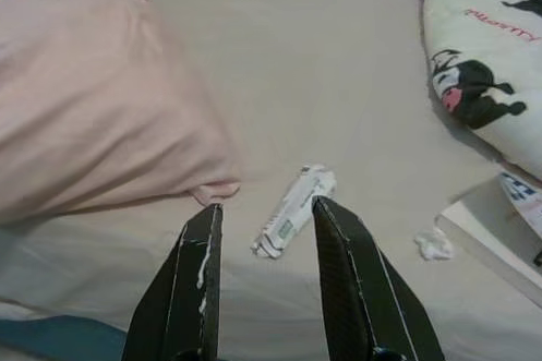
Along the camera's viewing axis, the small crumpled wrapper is 19 inches out.
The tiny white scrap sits 18 inches from the camera.
